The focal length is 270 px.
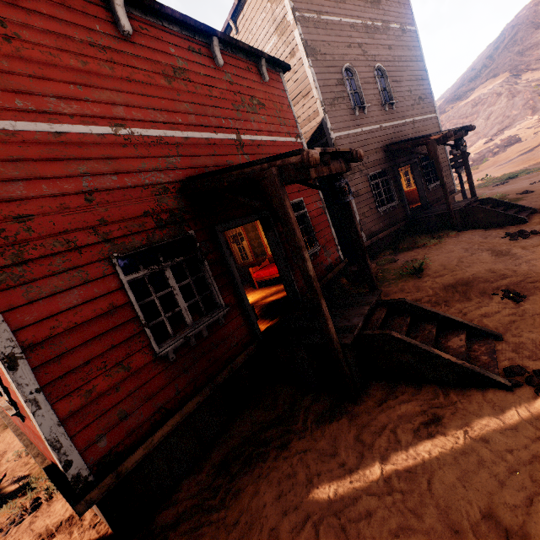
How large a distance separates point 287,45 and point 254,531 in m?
12.5

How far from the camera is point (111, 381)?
3.30 meters

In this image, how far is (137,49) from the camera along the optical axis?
442 centimetres

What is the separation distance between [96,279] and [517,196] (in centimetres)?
1716

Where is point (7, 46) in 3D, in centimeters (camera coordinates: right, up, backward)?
(-302, 256, -310)

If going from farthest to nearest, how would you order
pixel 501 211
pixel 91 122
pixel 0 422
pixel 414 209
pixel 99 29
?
1. pixel 414 209
2. pixel 501 211
3. pixel 0 422
4. pixel 99 29
5. pixel 91 122

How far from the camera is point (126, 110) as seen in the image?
4.07 meters

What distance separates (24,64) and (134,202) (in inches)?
74.1

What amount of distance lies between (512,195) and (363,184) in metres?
8.89

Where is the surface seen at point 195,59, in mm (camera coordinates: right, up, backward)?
(-1489, 4197, -5383)

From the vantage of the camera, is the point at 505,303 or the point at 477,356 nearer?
the point at 477,356

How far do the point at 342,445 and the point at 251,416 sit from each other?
1.72 metres

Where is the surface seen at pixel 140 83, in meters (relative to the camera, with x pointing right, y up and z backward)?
(-2.09, 3.01, -4.36)

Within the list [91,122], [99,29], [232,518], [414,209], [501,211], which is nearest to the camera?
[232,518]

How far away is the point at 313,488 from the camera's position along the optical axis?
3.08 meters

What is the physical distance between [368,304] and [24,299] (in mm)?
4909

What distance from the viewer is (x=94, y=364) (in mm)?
3203

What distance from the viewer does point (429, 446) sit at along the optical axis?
303cm

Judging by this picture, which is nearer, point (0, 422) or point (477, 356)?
point (477, 356)

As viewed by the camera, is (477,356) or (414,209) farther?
(414,209)

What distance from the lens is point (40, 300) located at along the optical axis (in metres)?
2.94

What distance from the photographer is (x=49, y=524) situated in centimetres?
397

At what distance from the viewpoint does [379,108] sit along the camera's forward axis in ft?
36.2
